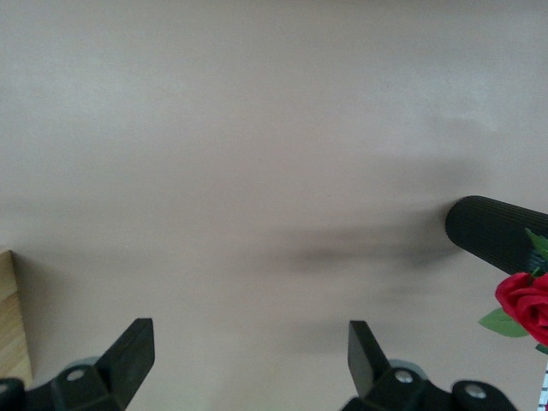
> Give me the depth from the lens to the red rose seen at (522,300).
Depth: 24.2 cm.
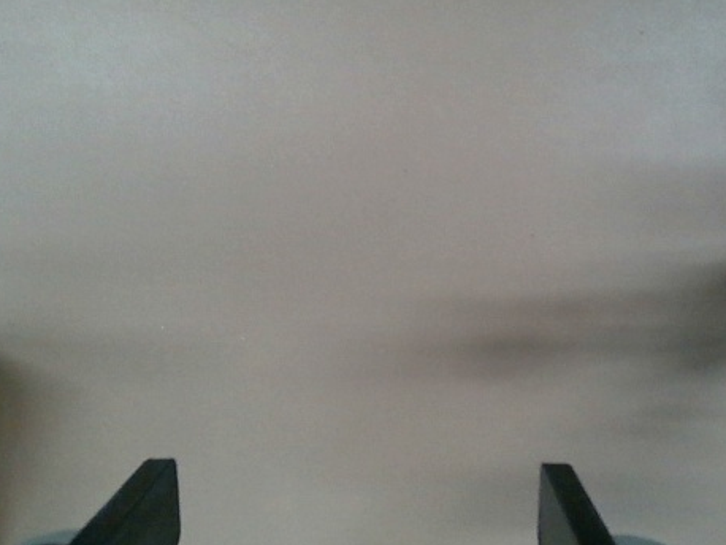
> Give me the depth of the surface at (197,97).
Depth: 54.3 cm.
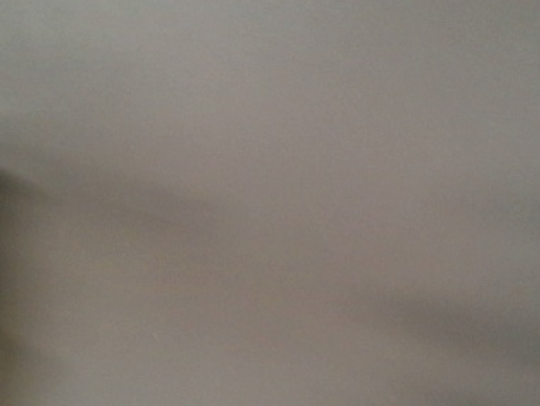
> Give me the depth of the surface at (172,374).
Depth: 49.3 cm.
